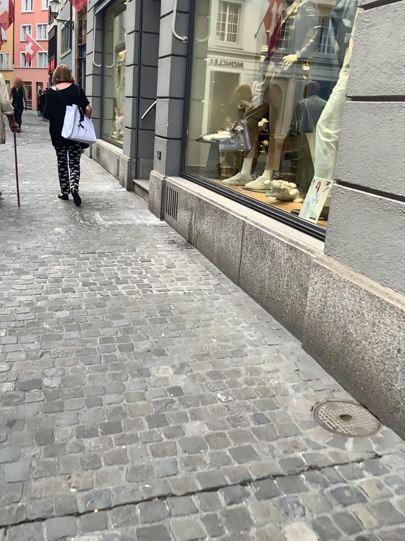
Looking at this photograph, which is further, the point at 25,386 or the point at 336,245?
the point at 336,245

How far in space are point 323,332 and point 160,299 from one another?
1197 mm

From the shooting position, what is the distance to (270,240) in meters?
3.44

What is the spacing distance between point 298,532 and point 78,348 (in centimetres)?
155

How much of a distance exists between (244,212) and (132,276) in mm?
944

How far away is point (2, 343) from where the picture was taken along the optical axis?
2.89 metres

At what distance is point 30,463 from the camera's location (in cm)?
198

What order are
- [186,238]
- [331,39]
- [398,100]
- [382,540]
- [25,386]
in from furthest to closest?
[186,238]
[331,39]
[25,386]
[398,100]
[382,540]

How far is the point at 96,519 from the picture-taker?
5.73 feet

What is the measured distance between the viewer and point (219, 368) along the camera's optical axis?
275cm

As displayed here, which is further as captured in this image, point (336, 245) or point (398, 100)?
point (336, 245)

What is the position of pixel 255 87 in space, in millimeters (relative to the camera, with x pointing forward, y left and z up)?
(4877, -478, 1664)

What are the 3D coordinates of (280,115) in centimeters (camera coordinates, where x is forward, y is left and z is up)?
(492, -72, 142)

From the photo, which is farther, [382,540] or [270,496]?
[270,496]

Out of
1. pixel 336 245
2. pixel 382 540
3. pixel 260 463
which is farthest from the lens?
pixel 336 245

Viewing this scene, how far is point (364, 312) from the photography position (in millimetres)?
2466

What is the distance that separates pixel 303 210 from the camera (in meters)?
3.64

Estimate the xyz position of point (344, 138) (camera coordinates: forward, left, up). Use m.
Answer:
(2.64, -0.70, 0.65)

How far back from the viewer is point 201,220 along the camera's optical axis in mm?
4572

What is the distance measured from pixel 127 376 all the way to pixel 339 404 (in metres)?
1.00

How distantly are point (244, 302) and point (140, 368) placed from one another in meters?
1.16

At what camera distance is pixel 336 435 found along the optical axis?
7.44ft

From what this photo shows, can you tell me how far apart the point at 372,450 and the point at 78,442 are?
115 cm
